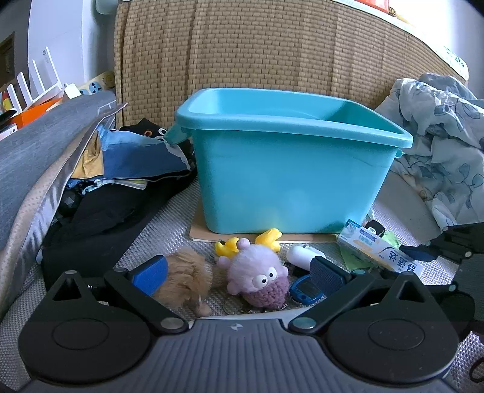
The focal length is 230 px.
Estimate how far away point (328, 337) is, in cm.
4.8
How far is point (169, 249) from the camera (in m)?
0.262
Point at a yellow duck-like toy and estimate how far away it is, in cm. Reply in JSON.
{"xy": [268, 237], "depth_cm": 25.2}
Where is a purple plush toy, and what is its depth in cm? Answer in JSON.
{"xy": [257, 281], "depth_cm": 18.4}
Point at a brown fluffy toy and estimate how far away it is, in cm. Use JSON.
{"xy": [188, 278], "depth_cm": 18.7}
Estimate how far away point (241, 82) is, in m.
0.462
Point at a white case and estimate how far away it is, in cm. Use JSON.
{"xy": [302, 255], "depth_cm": 22.4}
